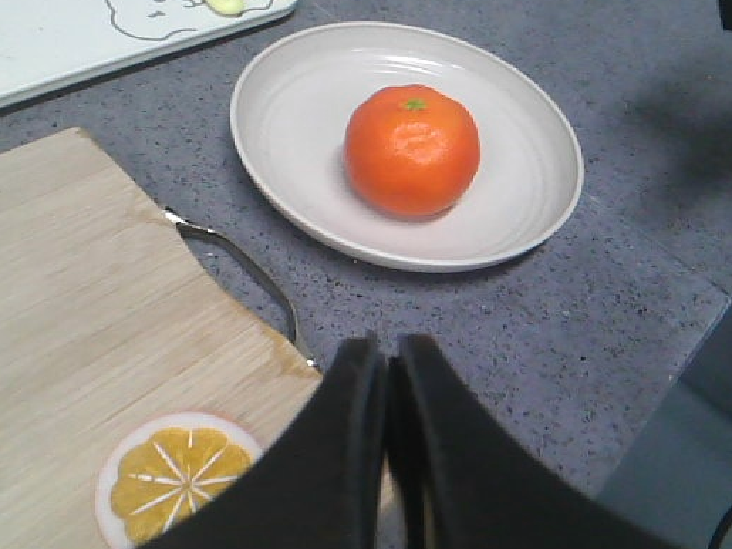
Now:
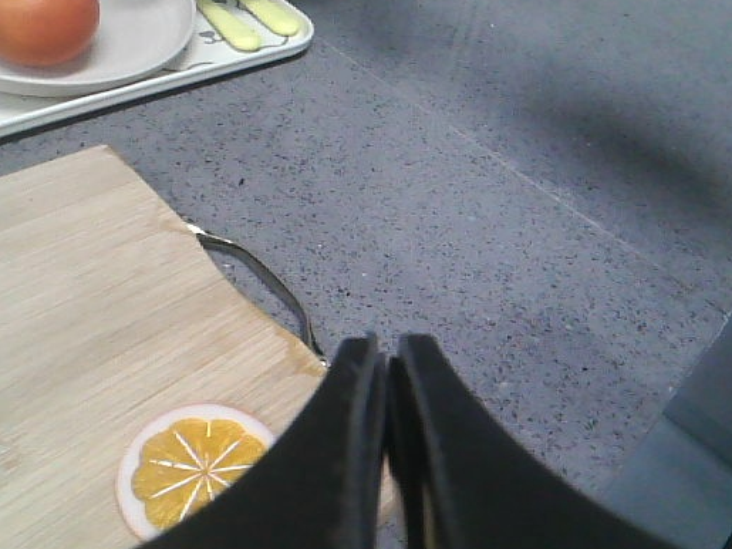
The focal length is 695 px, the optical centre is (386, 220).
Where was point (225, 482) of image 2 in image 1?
[207, 496]
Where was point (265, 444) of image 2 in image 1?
[250, 453]
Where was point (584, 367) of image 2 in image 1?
[582, 357]
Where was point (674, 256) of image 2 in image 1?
[677, 233]
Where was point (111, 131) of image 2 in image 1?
[85, 109]
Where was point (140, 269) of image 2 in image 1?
[116, 265]
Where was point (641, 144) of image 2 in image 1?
[646, 110]
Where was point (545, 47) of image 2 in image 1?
[546, 4]
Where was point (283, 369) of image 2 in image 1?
[269, 370]
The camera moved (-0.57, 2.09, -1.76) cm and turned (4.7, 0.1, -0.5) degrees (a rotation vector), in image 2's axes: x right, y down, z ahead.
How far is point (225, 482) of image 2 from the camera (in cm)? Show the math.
Match in image 1: (207, 496)
Lens distortion: small
With the camera's turn undone = (207, 496) rotated by (-4.7, -0.1, 0.5) degrees = (196, 563)
Shift in y = 563 - 482 = 81 px
Pixels from centre = 563 - 220 = 343 px
Depth = (focal length * move down - pixels from centre * move ahead) / shift = (695 * 2.09 - 343 * (-1.76)) / 81 = (1452.55 - (-603.68)) / 81 = 2056.23 / 81 = 25.4 cm
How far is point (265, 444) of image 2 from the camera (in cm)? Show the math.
Match in image 1: (250, 453)
Lens distortion: small
With the camera's turn undone = (250, 453) rotated by (-4.7, -0.1, 0.5) degrees = (242, 517)
Shift in y = 517 - 444 = 73 px
Pixels from centre = 517 - 220 = 297 px
Depth = (focal length * move down - pixels from centre * move ahead) / shift = (695 * 2.09 - 297 * (-1.76)) / 73 = (1452.55 - (-522.72)) / 73 = 1975.27 / 73 = 27.1 cm
